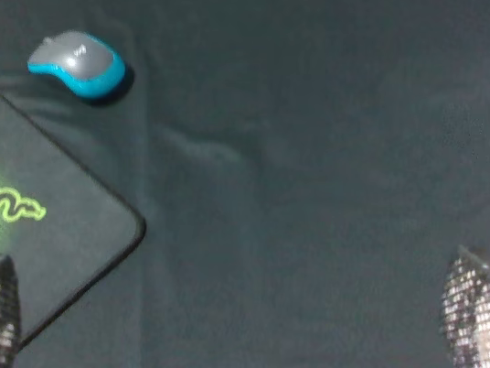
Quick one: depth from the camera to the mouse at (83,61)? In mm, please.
465

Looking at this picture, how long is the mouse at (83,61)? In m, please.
0.081

